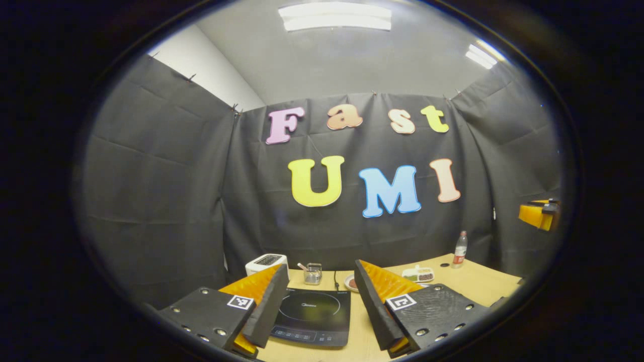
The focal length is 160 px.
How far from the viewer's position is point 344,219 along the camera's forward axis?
2.992 ft

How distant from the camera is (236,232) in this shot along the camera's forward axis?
3.098 ft

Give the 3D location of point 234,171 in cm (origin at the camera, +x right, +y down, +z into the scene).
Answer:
(-63.9, -10.9, 106.6)

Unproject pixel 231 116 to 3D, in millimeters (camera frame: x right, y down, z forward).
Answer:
(-851, -732, 1233)

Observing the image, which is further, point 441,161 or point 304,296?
point 441,161

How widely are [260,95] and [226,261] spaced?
2983 millimetres

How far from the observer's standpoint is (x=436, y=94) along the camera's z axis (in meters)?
1.77

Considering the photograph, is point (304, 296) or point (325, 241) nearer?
point (304, 296)

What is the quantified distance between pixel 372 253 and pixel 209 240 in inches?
39.75

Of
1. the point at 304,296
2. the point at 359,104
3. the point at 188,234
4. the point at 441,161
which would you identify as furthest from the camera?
the point at 359,104

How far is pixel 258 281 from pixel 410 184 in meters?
1.01

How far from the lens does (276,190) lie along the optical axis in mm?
999

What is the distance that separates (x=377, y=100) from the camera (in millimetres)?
1107

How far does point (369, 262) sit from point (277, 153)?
1.01 metres

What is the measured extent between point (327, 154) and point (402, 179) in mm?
511

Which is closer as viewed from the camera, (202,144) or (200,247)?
(200,247)

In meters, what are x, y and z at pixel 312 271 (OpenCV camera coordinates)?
(-0.044, 0.496, 0.692)

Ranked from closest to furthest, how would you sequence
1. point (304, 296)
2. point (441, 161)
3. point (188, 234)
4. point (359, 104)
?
point (304, 296), point (188, 234), point (441, 161), point (359, 104)

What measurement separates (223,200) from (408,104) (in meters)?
1.71

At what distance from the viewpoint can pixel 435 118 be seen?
3.249 feet

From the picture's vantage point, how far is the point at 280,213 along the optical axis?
95.8 cm

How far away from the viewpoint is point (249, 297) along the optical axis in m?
0.07

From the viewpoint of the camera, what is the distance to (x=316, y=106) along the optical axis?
1176 mm
